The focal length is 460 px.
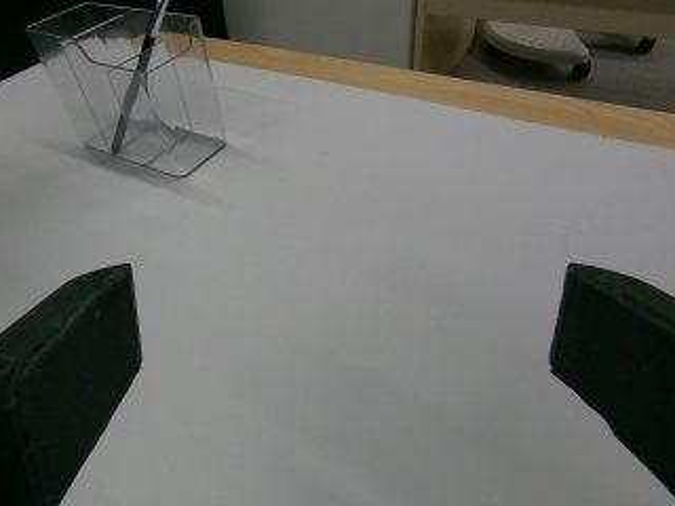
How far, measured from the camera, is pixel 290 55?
0.547m

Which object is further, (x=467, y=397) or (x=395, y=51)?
(x=395, y=51)

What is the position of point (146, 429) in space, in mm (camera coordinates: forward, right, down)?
(207, -89, 82)

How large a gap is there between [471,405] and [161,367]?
152mm

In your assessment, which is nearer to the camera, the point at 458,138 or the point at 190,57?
the point at 190,57

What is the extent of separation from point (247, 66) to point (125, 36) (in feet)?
0.671

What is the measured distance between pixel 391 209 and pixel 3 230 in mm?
277

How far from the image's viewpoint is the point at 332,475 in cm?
19.1

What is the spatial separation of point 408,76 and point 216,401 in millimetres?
398

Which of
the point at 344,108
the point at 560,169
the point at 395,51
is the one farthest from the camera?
the point at 395,51

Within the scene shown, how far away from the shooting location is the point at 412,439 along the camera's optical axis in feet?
0.661

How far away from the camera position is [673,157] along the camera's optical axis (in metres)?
0.337

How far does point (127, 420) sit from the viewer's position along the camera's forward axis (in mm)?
209

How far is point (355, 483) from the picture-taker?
0.619 feet

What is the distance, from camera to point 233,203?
12.70 inches

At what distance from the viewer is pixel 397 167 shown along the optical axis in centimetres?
34.3

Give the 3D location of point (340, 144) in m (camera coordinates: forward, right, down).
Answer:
(0.370, 0.002, -0.087)

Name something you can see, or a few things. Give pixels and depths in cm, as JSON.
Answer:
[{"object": "organizer", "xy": [136, 89], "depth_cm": 29.9}]
